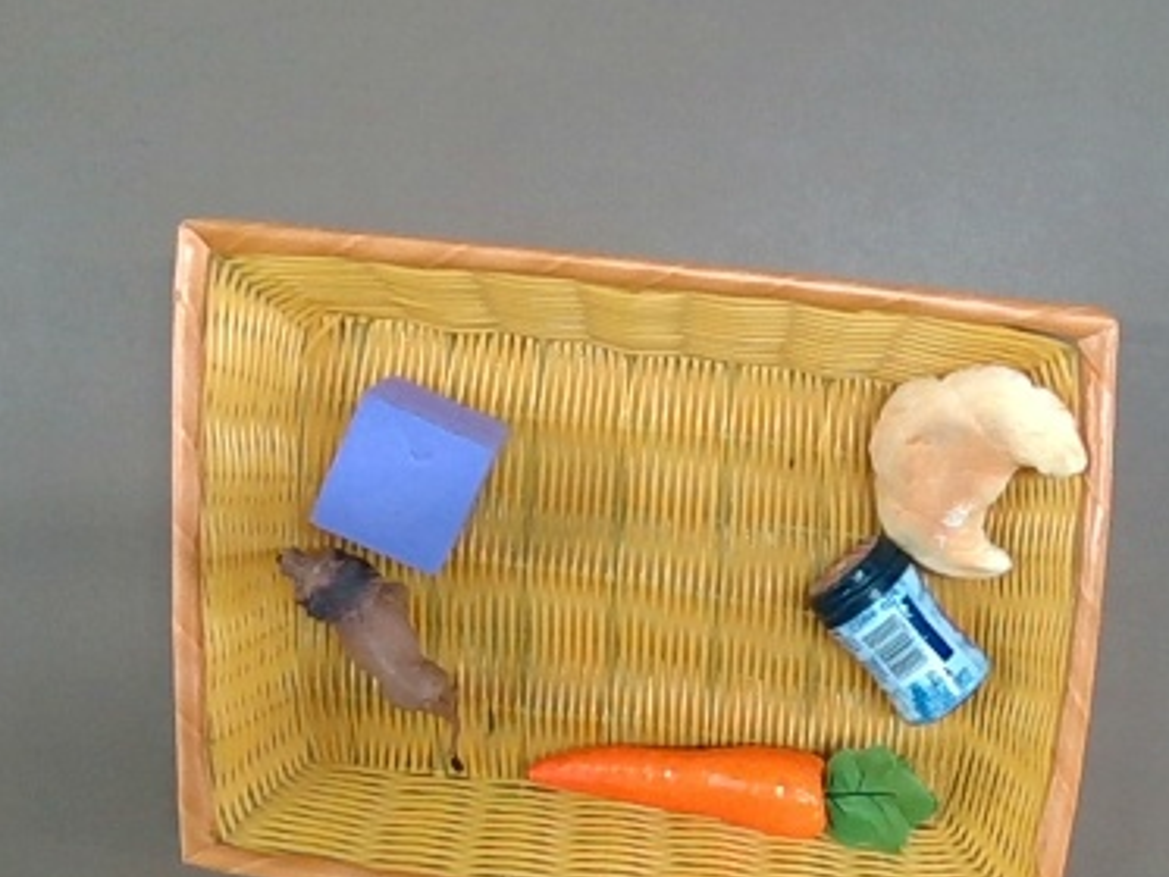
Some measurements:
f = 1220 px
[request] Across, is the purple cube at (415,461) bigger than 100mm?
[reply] no
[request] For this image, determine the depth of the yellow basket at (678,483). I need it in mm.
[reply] 570mm
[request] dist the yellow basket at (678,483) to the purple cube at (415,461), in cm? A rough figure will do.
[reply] 13cm
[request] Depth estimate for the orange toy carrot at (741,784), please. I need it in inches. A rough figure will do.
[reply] 22in
